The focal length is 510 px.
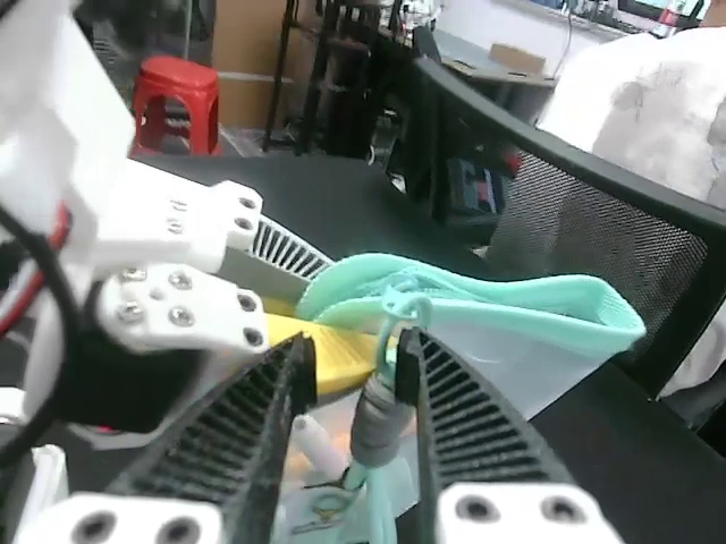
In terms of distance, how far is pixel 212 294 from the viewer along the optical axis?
132 mm

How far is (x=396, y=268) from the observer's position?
17.4 centimetres

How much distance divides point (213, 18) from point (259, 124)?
30.8cm

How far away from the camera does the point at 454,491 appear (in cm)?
7.7

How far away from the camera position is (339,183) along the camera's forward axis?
71.4 centimetres

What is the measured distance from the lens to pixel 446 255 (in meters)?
0.619

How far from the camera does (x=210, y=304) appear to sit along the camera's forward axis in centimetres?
12.9

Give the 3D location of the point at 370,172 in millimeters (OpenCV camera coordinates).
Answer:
(21, -137, 765)

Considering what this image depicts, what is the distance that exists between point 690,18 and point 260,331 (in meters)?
1.464

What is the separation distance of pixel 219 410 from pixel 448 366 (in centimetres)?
4.9

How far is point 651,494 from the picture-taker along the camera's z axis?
394 mm

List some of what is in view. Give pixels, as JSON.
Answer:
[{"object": "small grey charm", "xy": [374, 425]}, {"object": "pouch", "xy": [511, 312]}]

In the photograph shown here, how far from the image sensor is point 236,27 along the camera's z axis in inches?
58.24

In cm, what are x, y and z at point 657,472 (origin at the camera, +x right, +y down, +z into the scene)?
(24.2, 16.7, 41.5)

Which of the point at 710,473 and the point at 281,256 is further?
the point at 710,473

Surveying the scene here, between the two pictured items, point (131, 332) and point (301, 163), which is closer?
point (131, 332)

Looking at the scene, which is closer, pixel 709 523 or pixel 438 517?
pixel 438 517

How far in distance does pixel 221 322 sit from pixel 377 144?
141.3cm
